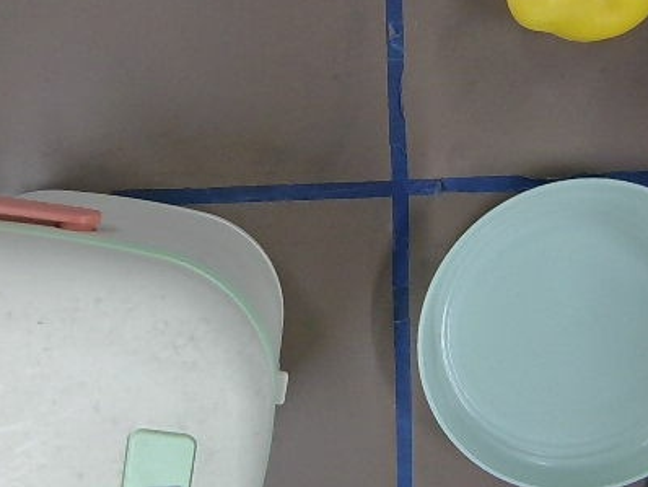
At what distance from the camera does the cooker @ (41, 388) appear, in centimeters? About 29.1 cm from the camera.
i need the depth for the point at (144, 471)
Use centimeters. The depth is 29.6 cm.
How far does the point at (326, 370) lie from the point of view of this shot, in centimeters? The point at (326, 370) sits about 48.2 cm away.
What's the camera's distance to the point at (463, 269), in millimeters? The depth is 450 mm.
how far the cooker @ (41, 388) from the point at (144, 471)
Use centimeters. About 5.0 cm, straight-line.
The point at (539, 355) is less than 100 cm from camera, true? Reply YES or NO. YES
